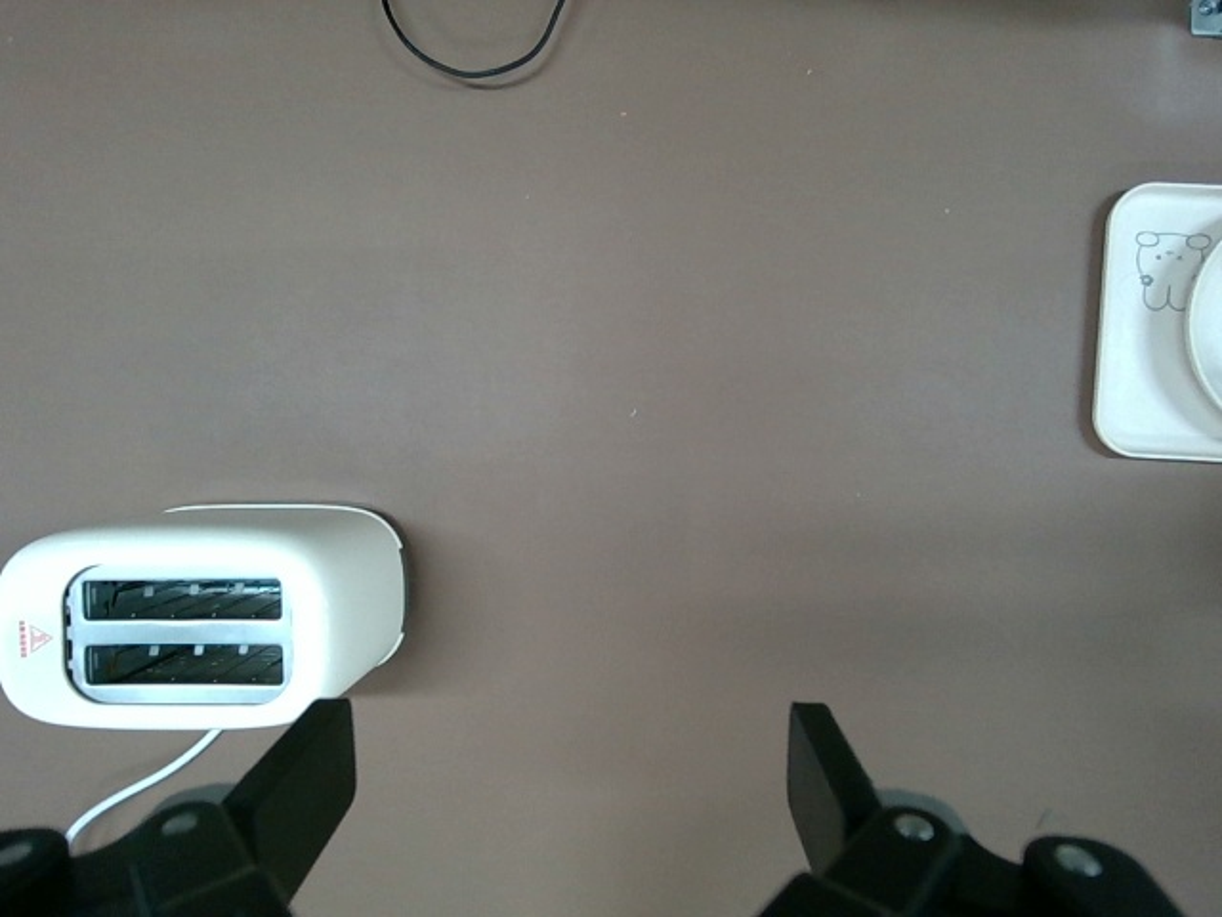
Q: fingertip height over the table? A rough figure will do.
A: To bring its tips level with the table, the hand must descend 447 mm.
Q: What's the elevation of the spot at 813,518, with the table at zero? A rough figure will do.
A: Measured up from the table, the spot at 813,518 is at 0 mm.
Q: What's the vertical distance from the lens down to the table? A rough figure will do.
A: The camera is 610 mm above the table.
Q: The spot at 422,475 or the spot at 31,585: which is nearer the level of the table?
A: Of the spot at 422,475 and the spot at 31,585, the spot at 422,475 is lower.
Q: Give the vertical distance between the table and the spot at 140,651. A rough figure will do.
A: The spot at 140,651 is 125 mm above the table.
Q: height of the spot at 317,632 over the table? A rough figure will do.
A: The spot at 317,632 is 154 mm above the table.
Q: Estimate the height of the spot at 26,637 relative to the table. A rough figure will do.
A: The spot at 26,637 is 160 mm above the table.
